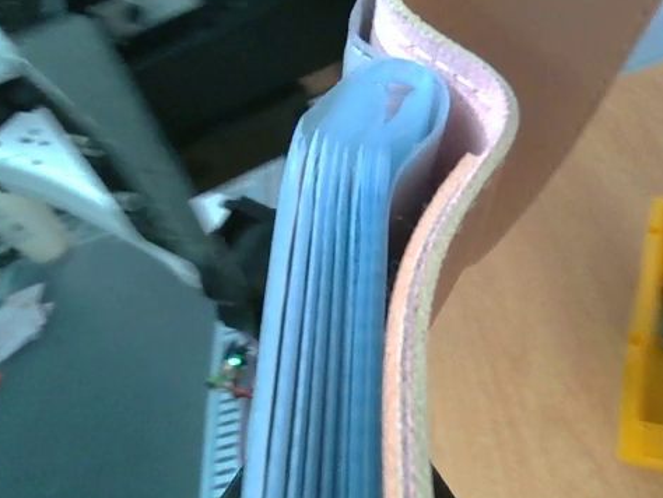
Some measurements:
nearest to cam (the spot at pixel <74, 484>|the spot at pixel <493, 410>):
The spot at pixel <493, 410>
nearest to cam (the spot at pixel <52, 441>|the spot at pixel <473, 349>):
The spot at pixel <473, 349>
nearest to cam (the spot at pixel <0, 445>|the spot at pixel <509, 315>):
The spot at pixel <509, 315>
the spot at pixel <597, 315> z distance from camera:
42.7 centimeters
